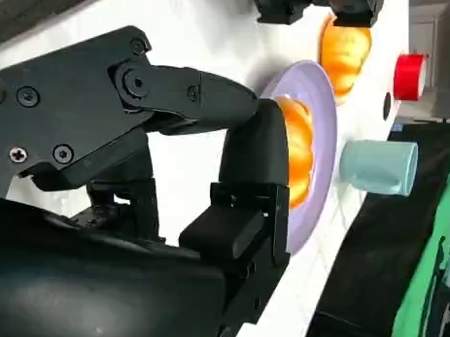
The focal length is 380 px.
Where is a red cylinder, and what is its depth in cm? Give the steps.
Pixel: (410, 76)
Edge pixels: (406, 101), (411, 53)
Size in the image = √((411 - 406)² + (101 - 53)²) = 48 px
True size ≈ 9.6 cm
Distance from the camera = focal length × true size / size in the image = 380 × 9.6 / 48 = 76.0 cm
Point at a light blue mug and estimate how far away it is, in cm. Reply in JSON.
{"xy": [378, 169], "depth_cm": 53.1}
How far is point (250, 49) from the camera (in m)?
0.320
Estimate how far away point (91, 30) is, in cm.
19.5
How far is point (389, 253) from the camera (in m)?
0.952
